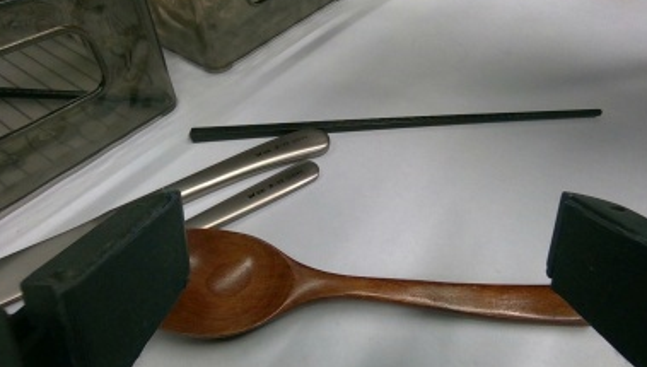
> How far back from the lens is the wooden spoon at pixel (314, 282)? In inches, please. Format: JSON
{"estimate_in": 5.5}
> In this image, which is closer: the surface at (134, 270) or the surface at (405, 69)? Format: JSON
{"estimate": "surface at (134, 270)"}
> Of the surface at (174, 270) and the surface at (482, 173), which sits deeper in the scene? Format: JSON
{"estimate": "surface at (482, 173)"}
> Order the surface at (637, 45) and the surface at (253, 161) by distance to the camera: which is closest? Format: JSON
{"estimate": "surface at (253, 161)"}
